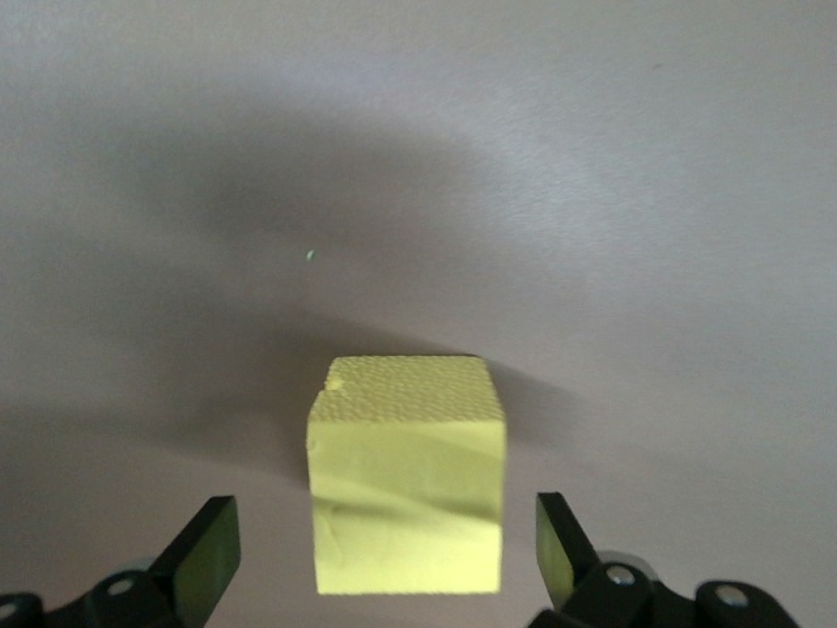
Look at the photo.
Side to side, the width of the yellow block is about 57 millimeters.
By my estimate, the yellow block is 145 millimeters from the camera.
